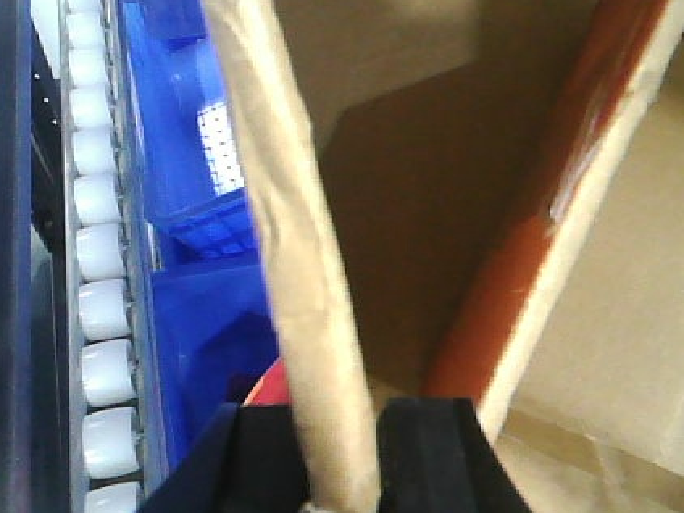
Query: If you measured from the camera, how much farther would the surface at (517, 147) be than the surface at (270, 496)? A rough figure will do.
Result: approx. 22 cm
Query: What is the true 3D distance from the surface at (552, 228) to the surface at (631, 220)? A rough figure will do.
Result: approx. 20 cm
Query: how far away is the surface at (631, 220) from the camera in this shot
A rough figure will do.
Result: approx. 34 cm
